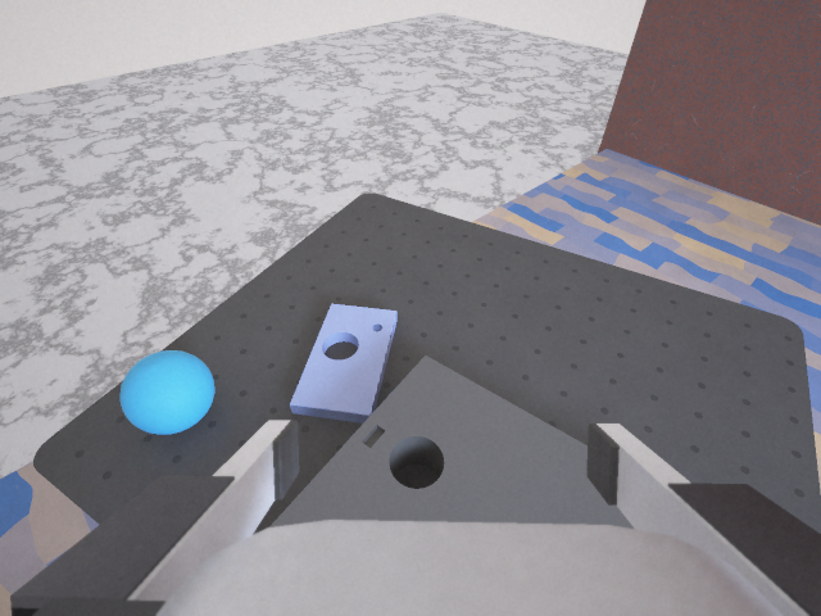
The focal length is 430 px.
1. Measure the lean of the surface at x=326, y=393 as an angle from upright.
90°.
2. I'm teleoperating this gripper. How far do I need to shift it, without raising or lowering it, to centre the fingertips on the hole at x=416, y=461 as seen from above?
0.060 m.
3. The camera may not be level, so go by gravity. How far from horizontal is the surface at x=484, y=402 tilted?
0°.
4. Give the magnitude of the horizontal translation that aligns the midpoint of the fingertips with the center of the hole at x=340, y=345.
0.192 m.
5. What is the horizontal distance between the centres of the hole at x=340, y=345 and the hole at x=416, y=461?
0.135 m.
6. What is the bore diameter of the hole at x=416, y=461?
0.035 m.
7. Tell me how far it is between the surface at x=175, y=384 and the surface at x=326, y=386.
0.106 m.
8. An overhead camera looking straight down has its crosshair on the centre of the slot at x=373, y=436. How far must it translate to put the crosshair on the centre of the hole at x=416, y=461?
0.033 m.
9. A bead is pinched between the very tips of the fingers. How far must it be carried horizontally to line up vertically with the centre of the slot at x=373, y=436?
0.084 m.
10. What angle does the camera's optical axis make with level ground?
44°.
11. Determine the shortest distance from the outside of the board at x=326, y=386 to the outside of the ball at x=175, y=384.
0.057 m.
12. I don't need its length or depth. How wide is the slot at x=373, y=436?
0.008 m.
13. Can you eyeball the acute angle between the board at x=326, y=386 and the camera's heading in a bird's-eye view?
9°.
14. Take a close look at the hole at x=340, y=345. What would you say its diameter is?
0.032 m.
